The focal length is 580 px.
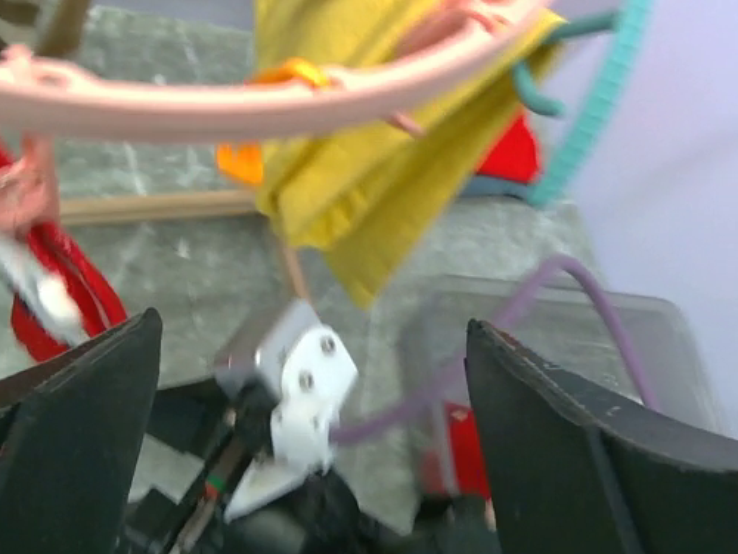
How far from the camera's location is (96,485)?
10.8 centimetres

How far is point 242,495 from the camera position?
0.229 meters

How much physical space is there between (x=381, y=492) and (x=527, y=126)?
55.1 centimetres

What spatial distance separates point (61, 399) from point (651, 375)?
0.817 metres

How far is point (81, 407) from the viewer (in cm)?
10.0

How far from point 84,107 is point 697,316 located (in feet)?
2.730

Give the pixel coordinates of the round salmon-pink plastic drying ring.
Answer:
[163,110]

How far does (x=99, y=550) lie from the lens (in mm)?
110

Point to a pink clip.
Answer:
(6, 191)

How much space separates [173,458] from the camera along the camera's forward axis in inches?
18.53

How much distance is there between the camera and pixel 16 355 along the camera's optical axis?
1.438 ft

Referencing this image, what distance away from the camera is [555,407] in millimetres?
92

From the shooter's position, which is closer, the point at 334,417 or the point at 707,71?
the point at 334,417

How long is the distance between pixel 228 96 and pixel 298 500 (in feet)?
0.597

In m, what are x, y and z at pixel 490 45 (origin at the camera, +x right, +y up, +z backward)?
(0.035, 0.066, -0.165)

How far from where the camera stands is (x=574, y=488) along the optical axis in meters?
0.084

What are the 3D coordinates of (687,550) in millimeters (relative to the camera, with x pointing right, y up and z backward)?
(32, -28, -61)

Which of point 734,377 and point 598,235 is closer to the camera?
point 734,377

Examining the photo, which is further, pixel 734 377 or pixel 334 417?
pixel 734 377
